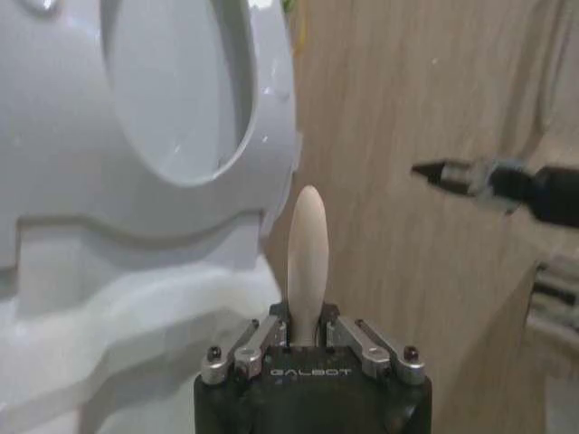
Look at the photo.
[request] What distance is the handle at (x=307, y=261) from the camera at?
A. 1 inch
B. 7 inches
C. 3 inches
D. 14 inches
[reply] B. 7 inches
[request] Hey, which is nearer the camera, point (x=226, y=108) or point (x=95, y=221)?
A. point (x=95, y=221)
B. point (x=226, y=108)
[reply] A. point (x=95, y=221)
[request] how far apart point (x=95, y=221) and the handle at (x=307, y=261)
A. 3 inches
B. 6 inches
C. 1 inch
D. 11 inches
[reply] D. 11 inches
